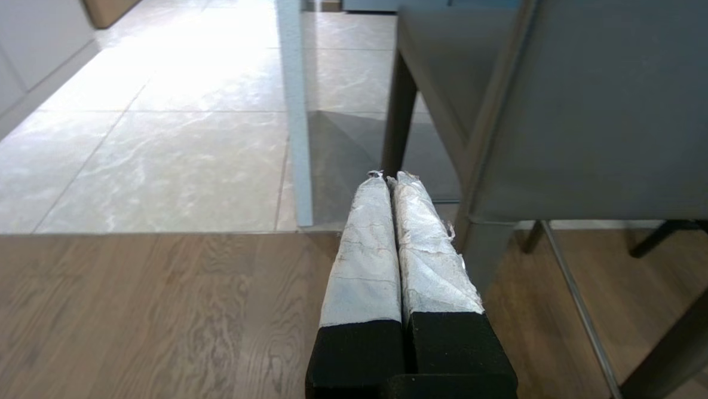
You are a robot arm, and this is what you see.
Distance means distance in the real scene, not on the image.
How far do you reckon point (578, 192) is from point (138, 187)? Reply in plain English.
roughly 113.1 centimeters
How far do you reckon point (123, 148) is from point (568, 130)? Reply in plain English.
roughly 132.1 centimeters
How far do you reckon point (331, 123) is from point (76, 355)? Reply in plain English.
roughly 97.9 centimeters
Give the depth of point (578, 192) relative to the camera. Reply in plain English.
Somewhere near 28.5 centimeters.
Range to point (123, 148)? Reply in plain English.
Close to 123.3 centimeters.
